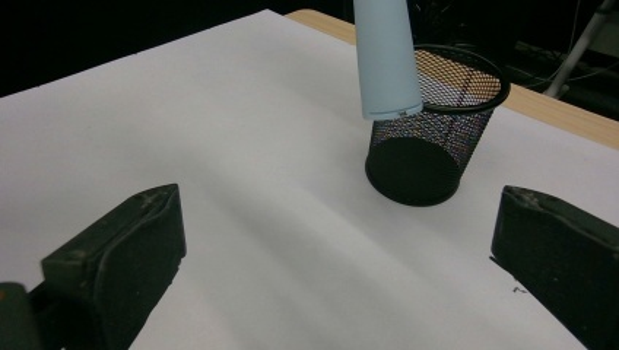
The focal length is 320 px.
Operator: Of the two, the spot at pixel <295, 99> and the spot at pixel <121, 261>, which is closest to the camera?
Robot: The spot at pixel <121, 261>.
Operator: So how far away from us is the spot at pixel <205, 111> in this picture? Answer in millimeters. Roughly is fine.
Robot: 359 millimetres.
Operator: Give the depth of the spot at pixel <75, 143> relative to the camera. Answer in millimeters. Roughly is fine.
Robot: 324 millimetres.
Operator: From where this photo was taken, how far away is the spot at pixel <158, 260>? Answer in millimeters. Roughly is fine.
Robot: 70 millimetres.
